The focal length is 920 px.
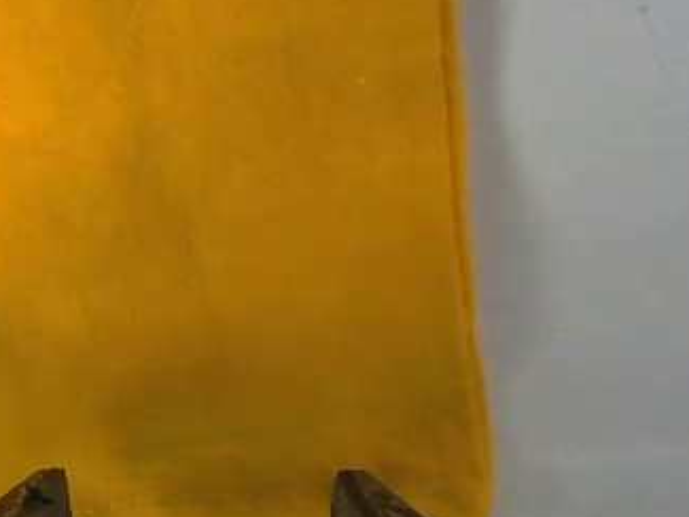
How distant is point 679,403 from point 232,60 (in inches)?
3.45

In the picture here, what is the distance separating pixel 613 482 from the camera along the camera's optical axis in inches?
6.31

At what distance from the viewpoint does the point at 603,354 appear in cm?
14.3

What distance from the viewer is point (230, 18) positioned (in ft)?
0.35

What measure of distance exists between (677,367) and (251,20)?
0.08 meters

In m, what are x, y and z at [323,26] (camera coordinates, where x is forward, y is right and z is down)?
(0.110, -0.003, -0.026)

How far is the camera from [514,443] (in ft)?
0.51

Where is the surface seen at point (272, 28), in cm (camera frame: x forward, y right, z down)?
(10.8, -0.9, -2.6)

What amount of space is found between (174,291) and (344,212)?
0.087 ft

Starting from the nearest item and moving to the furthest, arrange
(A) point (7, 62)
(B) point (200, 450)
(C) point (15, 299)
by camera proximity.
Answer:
(A) point (7, 62)
(C) point (15, 299)
(B) point (200, 450)

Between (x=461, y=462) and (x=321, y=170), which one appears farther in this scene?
(x=461, y=462)

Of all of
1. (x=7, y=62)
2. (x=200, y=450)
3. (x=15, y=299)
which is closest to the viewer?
(x=7, y=62)

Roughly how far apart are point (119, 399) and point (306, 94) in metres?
0.06

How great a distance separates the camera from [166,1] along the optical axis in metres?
0.10

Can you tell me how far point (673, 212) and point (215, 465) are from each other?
80 mm

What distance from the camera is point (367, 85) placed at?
0.378 feet

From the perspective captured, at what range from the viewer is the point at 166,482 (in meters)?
0.15

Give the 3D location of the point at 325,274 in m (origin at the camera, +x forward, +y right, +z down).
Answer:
(0.134, -0.003, 0.002)

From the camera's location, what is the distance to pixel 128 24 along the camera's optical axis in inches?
4.15

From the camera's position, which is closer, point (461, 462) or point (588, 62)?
point (588, 62)

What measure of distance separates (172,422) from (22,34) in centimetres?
6.8

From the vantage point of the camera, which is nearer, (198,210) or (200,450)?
(198,210)

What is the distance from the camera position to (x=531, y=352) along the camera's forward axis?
0.470 feet
